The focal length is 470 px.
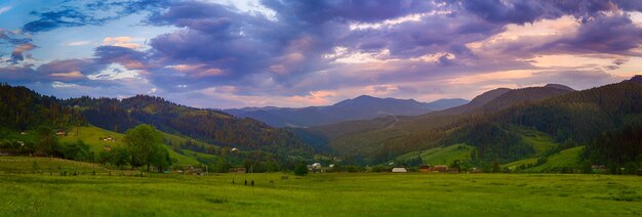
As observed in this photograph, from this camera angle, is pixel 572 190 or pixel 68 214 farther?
pixel 572 190

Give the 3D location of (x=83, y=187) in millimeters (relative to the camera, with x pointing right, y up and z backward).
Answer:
(-26180, -8764, -51406)

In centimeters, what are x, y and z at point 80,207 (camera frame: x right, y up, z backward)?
(-1691, -696, -3278)

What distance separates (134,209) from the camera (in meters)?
34.1

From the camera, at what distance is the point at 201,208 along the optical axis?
129ft

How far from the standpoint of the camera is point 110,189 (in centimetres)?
5147

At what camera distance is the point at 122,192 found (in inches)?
1916

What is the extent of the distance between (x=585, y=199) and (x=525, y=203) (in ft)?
40.7

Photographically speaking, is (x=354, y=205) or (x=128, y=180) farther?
(x=128, y=180)

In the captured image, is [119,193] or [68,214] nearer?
[68,214]

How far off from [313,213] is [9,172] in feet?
194

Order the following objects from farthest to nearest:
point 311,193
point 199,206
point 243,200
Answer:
point 311,193 → point 243,200 → point 199,206

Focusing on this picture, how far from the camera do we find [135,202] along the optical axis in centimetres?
3925

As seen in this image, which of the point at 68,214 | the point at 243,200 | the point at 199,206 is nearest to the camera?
the point at 68,214

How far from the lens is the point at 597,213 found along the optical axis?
151ft

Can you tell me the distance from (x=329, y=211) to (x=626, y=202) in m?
38.4

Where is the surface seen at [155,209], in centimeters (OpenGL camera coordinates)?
(-1255, -765, -3531)

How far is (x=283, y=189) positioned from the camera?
2832 inches

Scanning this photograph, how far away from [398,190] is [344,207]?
95.2ft

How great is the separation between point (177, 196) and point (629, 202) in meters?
52.9

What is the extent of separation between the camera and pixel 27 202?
33250 millimetres

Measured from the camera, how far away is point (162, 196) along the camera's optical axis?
48.4 metres

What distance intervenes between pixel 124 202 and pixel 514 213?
35675mm
